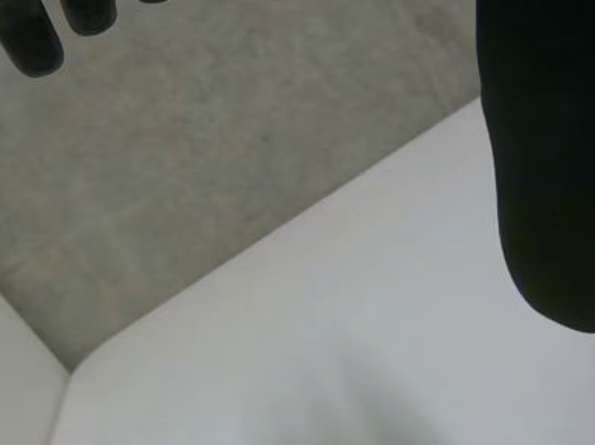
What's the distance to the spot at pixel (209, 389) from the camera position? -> Seen from the camera, the spot at pixel (209, 389) lies at a depth of 19.8 inches.
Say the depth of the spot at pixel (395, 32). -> From the lens, the spot at pixel (395, 32) is about 27.4 inches away.
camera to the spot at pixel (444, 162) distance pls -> From the viewpoint of this photo, the spot at pixel (444, 162) is 24.6 inches away.
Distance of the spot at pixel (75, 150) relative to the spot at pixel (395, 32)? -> A straight line from the spot at pixel (395, 32) to the spot at pixel (75, 150) would be 15.4 inches long.
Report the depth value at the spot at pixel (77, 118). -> The camera sees the spot at pixel (77, 118) at a depth of 25.7 inches.
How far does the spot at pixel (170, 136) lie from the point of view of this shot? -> Measured from the camera, the spot at pixel (170, 136) is 26.7 inches away.
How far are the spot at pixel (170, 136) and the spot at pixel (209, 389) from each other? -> Straight-line distance, the spot at pixel (170, 136) to the spot at pixel (209, 389): 12.0 inches.
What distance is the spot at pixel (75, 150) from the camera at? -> The distance between the camera and the spot at pixel (75, 150) comes out to 26.1 inches.
